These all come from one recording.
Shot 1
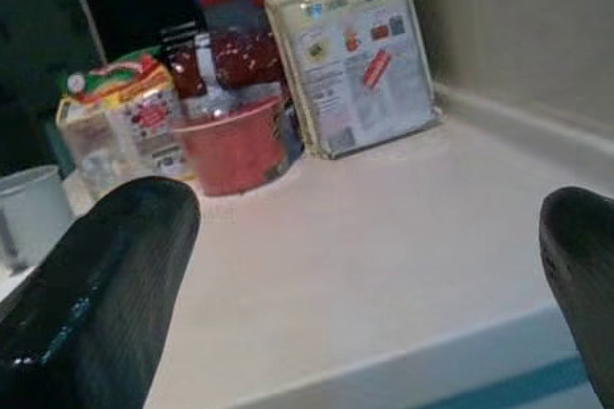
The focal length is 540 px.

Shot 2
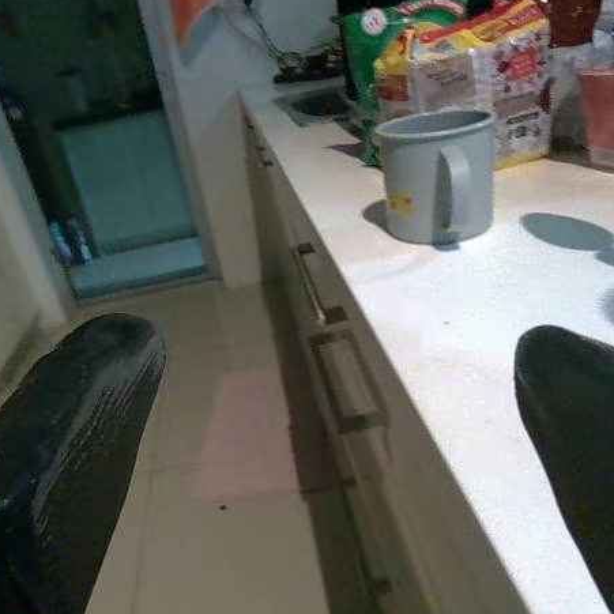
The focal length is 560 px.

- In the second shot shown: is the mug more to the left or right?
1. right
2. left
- 1
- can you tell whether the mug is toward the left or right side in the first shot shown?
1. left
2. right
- 1
